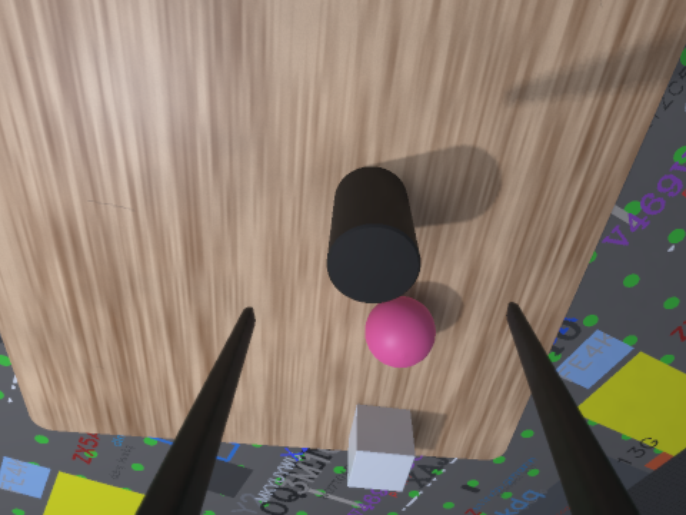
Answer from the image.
[request] Of the cylinder at (372, 238) and the ball at (400, 332), which is a longer way from the camera?
[reply] The ball.
[request] Of pixel (186, 9) and pixel (275, 315), which is a longer way from the camera?
[reply] Pixel (275, 315).
[request] Of pixel (299, 449) and pixel (443, 263), which is a longer way from the camera?
[reply] Pixel (299, 449).
[request] Of pixel (679, 399) and pixel (670, 263), which is a longer way from the camera?
[reply] Pixel (679, 399).
[request] Find the distance between pixel (479, 354) and the camera.
[reply] About 294 millimeters from the camera.
[request] What's the camera depth reading for the cube at (380, 448)?
[reply] Maybe 293 millimeters.
